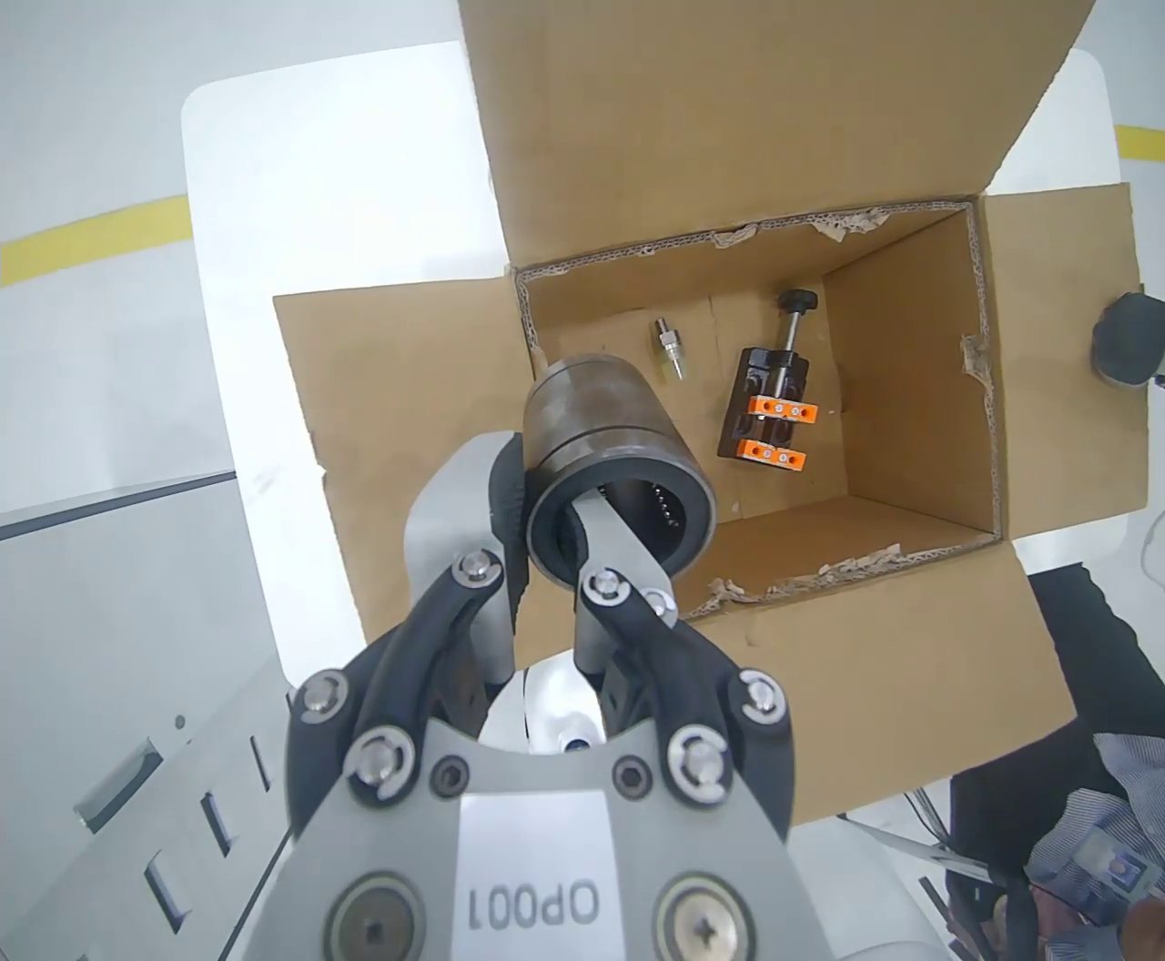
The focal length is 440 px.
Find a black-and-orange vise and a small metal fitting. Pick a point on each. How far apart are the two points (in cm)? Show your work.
Black-and-orange vise: pixel (767, 406), depth ~ 37.6 cm
Small metal fitting: pixel (666, 343), depth ~ 39.1 cm
Gap across the image ~ 10.3 cm
Depth gap = 39.1 - 37.6 = 1.5 cm
Straight-line distance = sqrt(gap across the image**2 + depth gap**2) = sqrt(10.3**2 + 1.5**2) = 10.4 cm
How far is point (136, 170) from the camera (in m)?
0.88
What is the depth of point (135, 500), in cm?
63.6
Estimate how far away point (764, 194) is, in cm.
23.4
